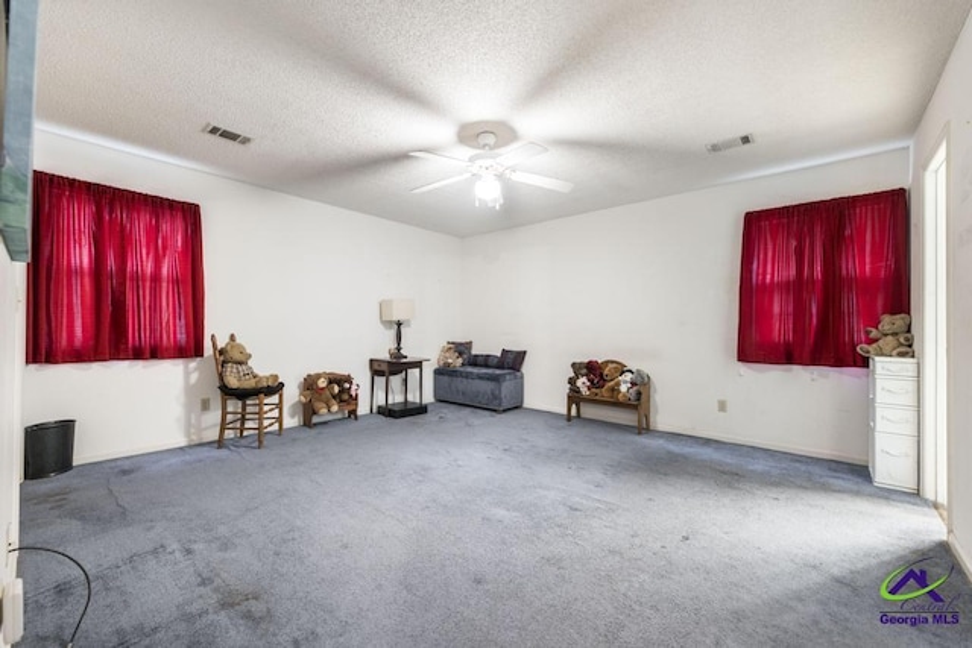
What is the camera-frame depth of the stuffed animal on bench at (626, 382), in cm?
463.7
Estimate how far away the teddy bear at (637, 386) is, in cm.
461.7
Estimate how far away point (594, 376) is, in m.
4.94
